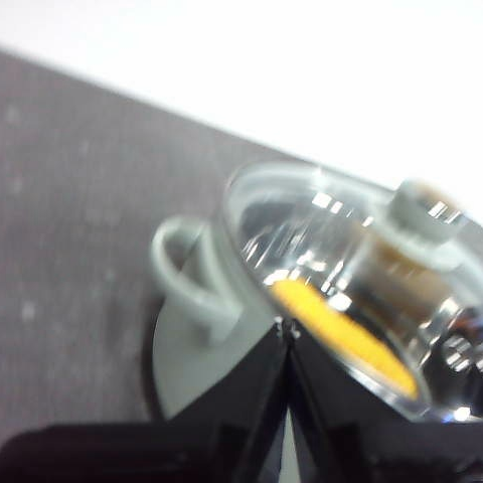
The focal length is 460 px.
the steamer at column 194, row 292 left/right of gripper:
Left
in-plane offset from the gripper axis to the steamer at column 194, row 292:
Left by 5 centimetres / down by 3 centimetres
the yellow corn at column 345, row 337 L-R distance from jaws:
Right by 4 centimetres
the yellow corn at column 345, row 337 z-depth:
31 centimetres
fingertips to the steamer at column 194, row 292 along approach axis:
9 centimetres
